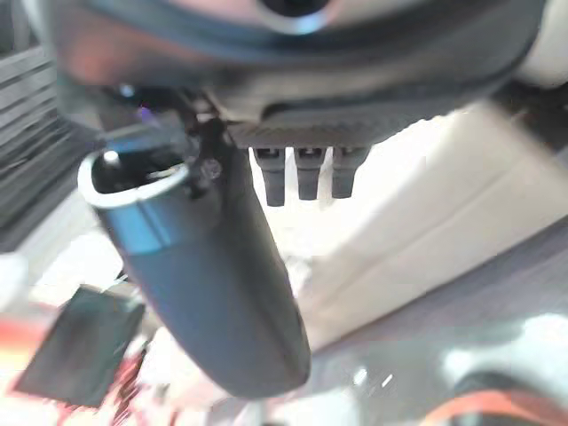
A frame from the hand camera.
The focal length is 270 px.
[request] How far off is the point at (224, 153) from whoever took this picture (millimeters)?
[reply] 61 millimeters
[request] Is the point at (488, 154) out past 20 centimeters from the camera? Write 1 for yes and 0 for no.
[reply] 1
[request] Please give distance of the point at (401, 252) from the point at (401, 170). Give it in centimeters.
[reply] 17.9 centimeters
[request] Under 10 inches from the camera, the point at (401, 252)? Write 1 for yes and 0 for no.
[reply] 0
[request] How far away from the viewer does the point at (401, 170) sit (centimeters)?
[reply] 40.1 centimeters
